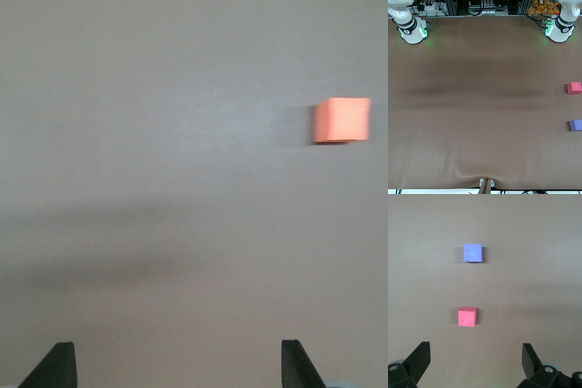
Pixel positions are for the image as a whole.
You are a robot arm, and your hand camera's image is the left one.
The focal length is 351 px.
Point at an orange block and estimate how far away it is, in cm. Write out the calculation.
Location: (342, 120)
Endpoints: (313, 120), (369, 120)
Size in the image = 369 - 313 = 56 px
True size ≈ 8.6 cm
Distance from the camera = focal length × true size / size in the image = 351 × 8.6 / 56 = 53.9 cm
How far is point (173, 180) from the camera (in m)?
0.581
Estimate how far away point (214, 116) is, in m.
0.566
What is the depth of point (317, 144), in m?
0.584
